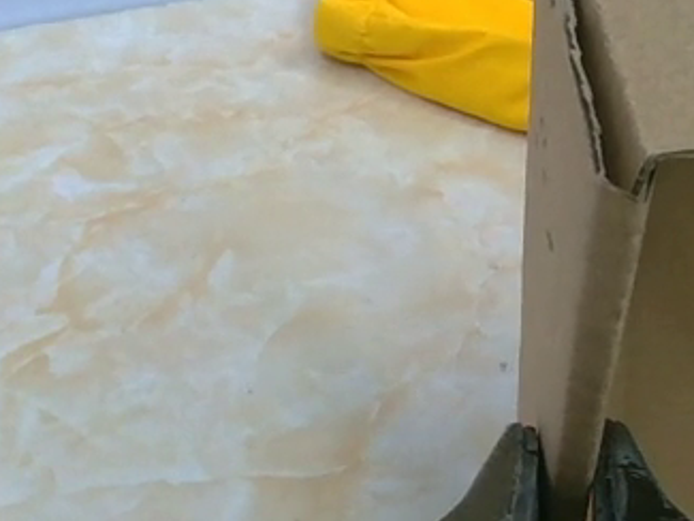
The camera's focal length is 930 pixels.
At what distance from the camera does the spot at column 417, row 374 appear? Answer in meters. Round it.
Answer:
0.29 m.
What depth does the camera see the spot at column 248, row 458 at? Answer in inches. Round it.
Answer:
11 in.
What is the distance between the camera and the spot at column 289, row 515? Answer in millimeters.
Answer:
256 mm.
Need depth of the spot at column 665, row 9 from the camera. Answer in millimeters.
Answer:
110 mm.
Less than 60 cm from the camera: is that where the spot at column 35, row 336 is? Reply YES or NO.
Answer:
YES.
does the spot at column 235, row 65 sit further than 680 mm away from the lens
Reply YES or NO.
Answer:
NO.
